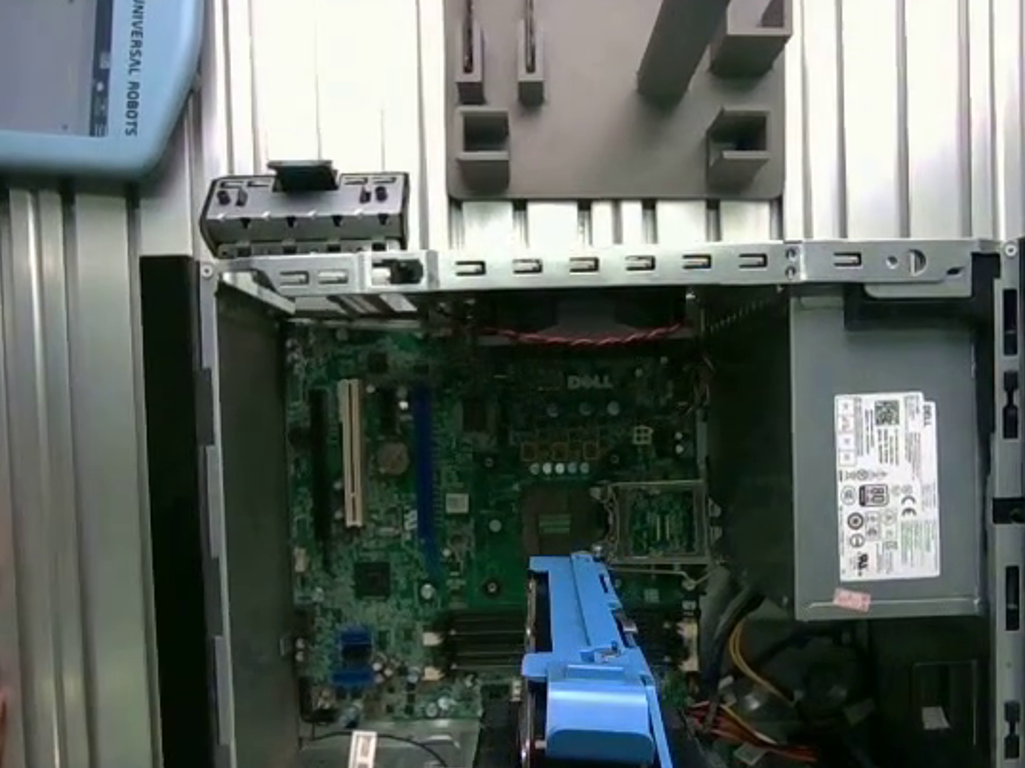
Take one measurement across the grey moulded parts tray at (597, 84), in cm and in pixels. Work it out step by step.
Actual size: about 20.5 cm
Opposite edges: (448, 87), (783, 87)
Apparent size = 783 - 448 = 335 px
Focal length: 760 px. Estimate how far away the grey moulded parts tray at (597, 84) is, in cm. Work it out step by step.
Depth = focal length * actual size / apparent size = 760 * 20.5 / 335 = 46.5 cm
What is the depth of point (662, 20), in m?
0.375
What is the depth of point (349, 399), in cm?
43.3
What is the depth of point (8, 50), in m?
0.427
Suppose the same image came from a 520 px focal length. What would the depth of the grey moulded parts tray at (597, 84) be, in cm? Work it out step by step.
Depth = focal length * actual size / apparent size = 520 * 20.5 / 335 = 31.8 cm
